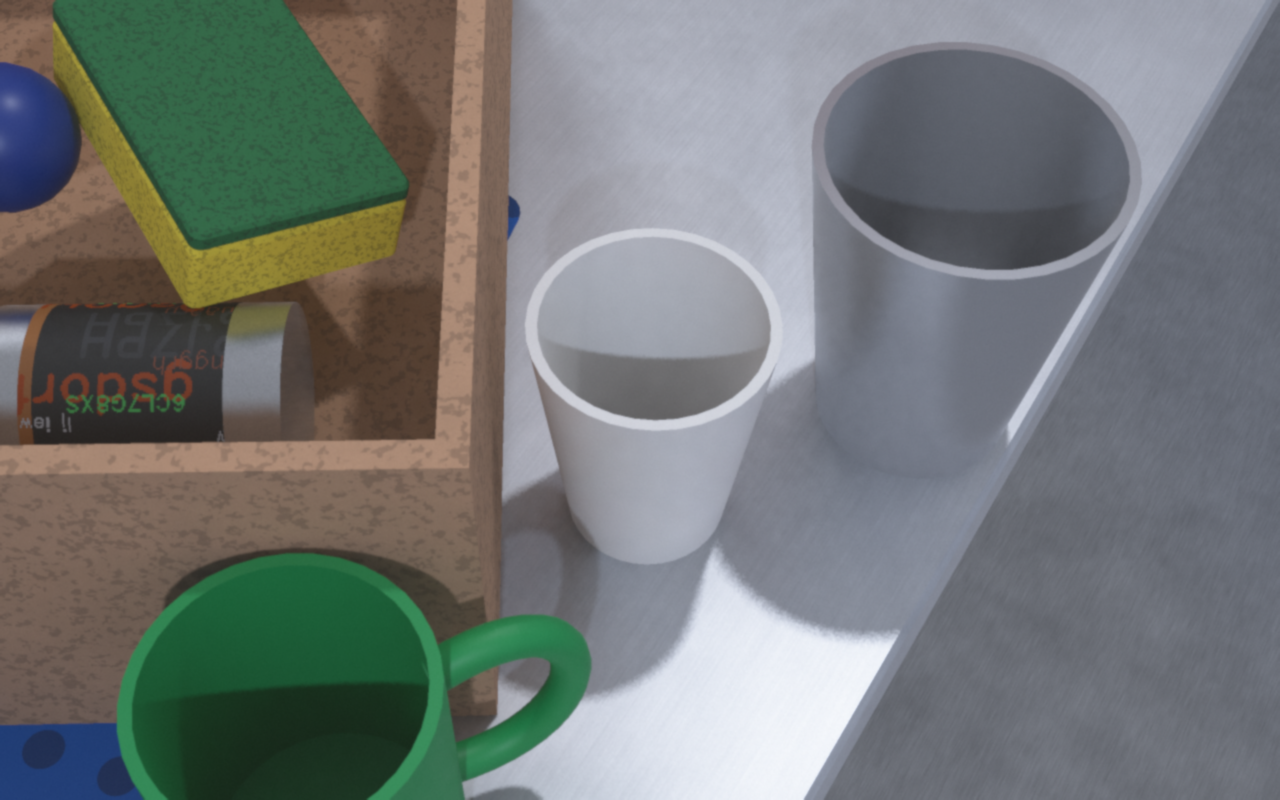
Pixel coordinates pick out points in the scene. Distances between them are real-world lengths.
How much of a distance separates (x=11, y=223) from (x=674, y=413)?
230 mm

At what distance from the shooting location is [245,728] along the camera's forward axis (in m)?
0.40

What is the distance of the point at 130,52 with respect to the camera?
1.503 feet

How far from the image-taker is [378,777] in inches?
16.57

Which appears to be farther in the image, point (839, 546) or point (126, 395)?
point (839, 546)

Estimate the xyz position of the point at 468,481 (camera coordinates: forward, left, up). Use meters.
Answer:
(0.343, 0.036, -0.017)

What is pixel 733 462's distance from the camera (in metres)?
0.43

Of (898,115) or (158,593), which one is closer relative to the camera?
(158,593)

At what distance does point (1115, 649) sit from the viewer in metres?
1.40

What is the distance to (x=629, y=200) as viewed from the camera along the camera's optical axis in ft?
1.79

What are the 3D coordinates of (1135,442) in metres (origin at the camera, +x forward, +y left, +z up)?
(1.527, -0.465, -0.040)

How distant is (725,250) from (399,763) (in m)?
0.16

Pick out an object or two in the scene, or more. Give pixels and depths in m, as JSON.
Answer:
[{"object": "cup", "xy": [959, 198], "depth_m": 0.474}]

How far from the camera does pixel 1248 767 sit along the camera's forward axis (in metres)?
1.34

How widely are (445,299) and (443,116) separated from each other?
0.21m

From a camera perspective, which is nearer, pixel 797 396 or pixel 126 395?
pixel 126 395

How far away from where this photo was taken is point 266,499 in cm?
34.6

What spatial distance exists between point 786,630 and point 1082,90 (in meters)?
0.17
